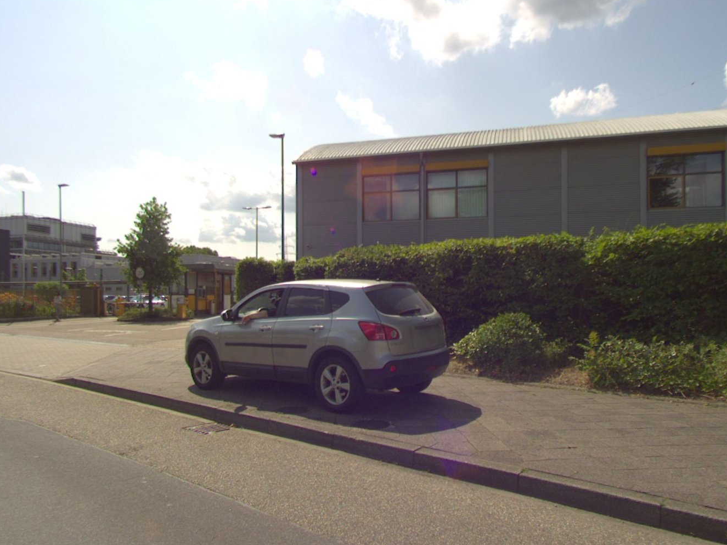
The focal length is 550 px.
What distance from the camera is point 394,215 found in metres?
23.6

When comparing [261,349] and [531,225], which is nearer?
[261,349]

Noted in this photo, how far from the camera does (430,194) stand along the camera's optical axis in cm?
2311

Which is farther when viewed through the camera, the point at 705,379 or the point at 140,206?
the point at 140,206

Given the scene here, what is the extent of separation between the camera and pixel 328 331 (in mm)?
6429

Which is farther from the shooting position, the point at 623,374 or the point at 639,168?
the point at 639,168

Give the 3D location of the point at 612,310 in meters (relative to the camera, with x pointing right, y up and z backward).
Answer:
(4.82, -0.73, -10.76)

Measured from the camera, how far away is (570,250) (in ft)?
32.3

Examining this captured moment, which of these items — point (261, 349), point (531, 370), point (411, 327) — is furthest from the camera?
point (531, 370)

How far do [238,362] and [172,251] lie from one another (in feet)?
85.6

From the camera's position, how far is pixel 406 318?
6379 mm

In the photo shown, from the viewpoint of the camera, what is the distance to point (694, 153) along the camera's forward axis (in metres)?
20.4

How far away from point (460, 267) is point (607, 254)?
107 inches

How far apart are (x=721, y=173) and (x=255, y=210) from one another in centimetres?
2994

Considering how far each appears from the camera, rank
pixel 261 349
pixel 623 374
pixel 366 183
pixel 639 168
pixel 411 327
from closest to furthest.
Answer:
pixel 411 327
pixel 261 349
pixel 623 374
pixel 639 168
pixel 366 183

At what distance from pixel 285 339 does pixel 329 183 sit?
1778 centimetres

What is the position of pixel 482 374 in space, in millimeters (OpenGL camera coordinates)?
(1950, -1627, -8989)

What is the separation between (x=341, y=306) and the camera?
26.3ft

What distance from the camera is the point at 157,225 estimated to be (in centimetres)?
3212

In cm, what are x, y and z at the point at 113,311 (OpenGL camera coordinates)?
(-1756, -268, -3793)

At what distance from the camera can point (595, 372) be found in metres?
8.09

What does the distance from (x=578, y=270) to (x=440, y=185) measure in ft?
44.3

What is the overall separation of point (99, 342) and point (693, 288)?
1687 cm
